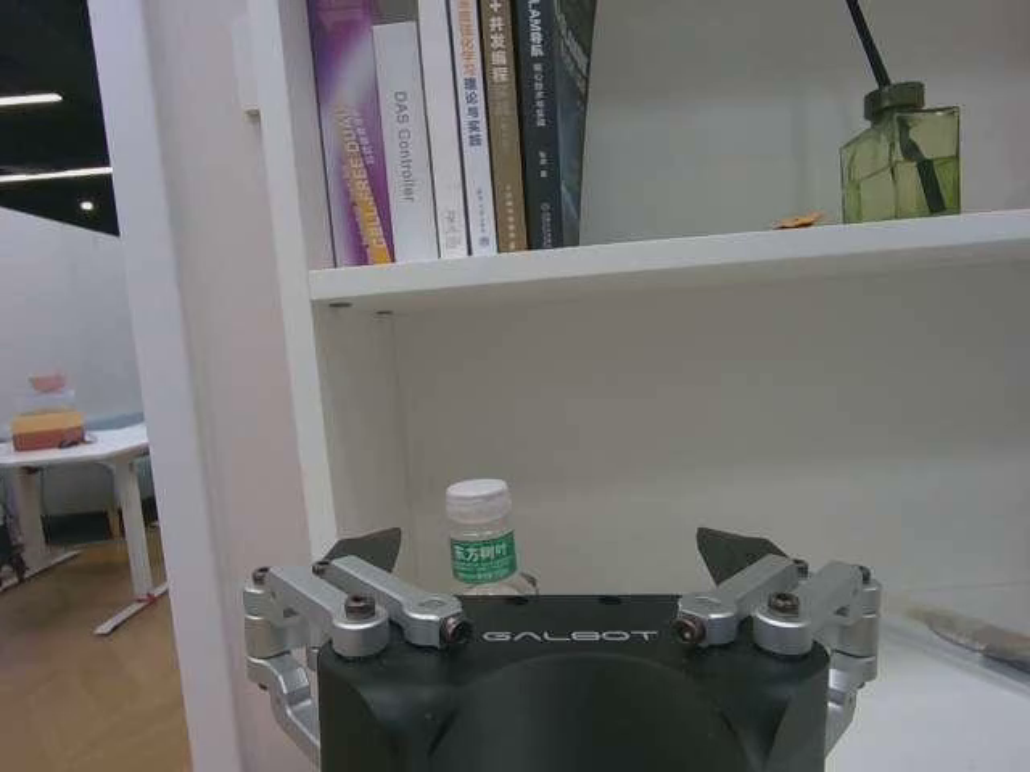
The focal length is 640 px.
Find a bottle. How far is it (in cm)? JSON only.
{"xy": [898, 168], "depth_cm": 47.4}
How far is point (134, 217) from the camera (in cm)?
61.8
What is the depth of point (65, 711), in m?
1.922
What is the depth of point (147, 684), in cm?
204.4
